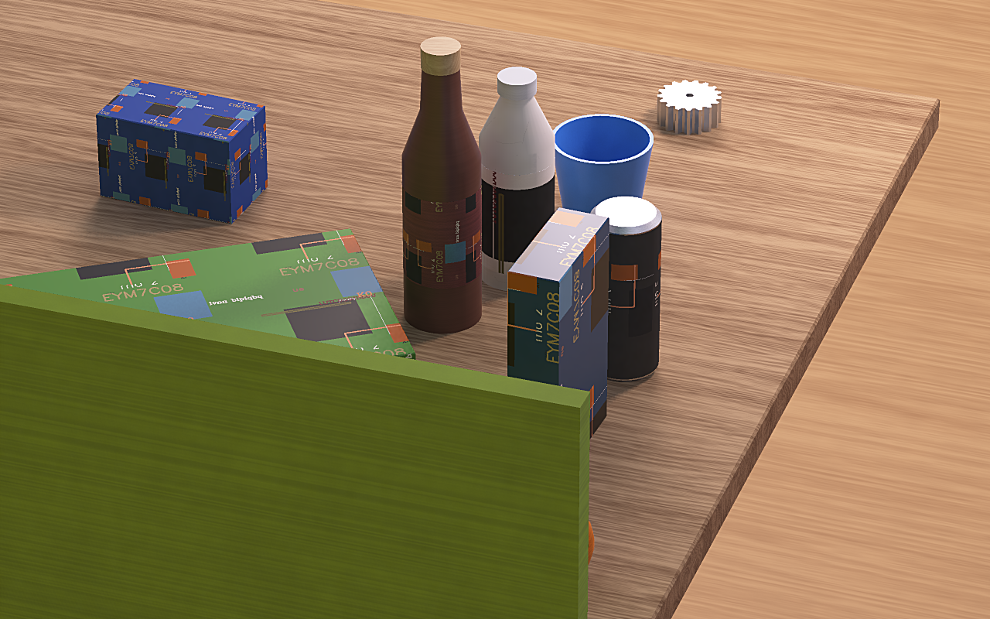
(1) How far does the camera sit from the gear at 689,107 in meters? A rough figure will do. Just the number.
Solution: 3.6
(2) How do the point at 788,569 and the point at 565,358 compare, which is closer to the camera?
Solution: point at 565,358
(3) The can at 633,287 — depth in meters? A rough figure will do. Just the number.
Solution: 3.2
(4) Need depth of the point at 527,122 from the camera. Give it in meters. A rough figure will do. Just the number.
Solution: 3.3
